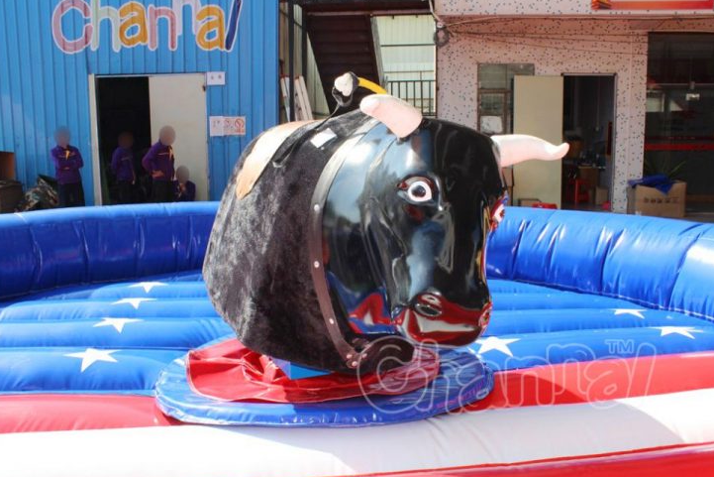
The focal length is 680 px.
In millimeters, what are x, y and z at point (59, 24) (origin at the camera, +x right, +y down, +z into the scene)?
(-4122, -2968, 9496)

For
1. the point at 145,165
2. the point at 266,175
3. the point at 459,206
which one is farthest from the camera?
the point at 145,165

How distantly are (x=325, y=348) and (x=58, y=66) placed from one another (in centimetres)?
922

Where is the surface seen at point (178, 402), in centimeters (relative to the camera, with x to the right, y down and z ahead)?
(-47, 43, 180)

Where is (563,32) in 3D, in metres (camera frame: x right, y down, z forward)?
(3.03, -3.02, 9.98)

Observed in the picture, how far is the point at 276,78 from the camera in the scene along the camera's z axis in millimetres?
9206

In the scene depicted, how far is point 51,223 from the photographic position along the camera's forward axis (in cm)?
423

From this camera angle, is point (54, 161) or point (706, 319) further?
point (54, 161)

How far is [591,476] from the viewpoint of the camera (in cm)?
166

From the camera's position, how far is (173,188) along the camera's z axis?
8761 millimetres

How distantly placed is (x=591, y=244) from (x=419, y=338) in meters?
2.67

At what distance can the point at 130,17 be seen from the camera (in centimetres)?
937

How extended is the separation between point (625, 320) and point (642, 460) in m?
1.48

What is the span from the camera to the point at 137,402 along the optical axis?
76.4 inches

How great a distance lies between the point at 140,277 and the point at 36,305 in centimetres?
102

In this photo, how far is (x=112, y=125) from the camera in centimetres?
1256

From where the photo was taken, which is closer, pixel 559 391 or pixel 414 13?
pixel 559 391

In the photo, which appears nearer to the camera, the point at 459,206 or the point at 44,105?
the point at 459,206

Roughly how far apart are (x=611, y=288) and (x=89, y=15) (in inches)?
328

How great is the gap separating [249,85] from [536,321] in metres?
7.13

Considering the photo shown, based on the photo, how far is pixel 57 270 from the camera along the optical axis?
416 cm

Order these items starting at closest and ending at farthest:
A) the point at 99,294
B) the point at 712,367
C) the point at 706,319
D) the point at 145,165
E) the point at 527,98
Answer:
1. the point at 712,367
2. the point at 706,319
3. the point at 99,294
4. the point at 145,165
5. the point at 527,98

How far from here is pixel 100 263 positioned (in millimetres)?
4303
